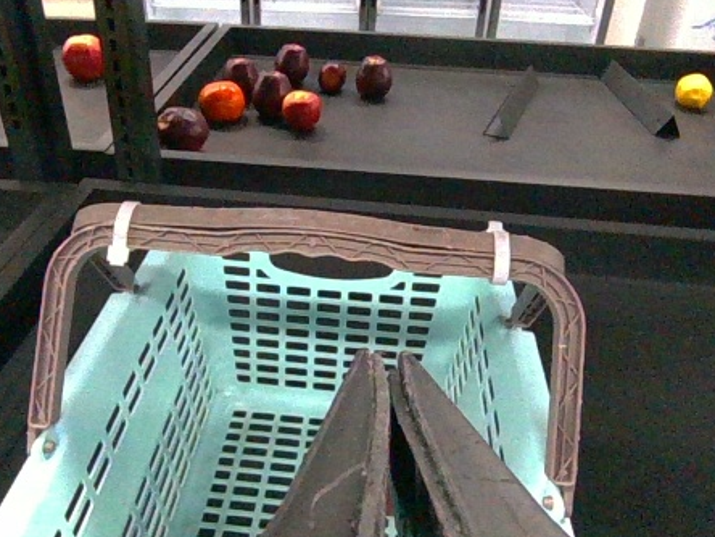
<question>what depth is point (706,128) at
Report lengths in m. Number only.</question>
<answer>1.287</answer>
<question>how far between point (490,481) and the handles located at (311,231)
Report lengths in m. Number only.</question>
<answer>0.268</answer>
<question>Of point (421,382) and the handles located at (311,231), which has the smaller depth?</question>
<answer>point (421,382)</answer>
